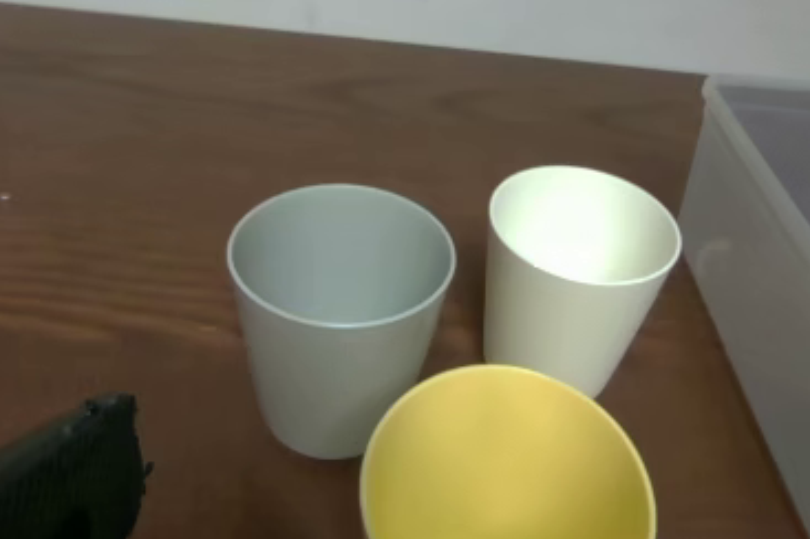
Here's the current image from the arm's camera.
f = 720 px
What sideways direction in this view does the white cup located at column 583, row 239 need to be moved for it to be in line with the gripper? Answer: Left.
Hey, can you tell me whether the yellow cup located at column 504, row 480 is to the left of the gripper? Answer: No.
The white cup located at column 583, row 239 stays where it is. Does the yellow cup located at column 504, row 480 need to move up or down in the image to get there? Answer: Up.
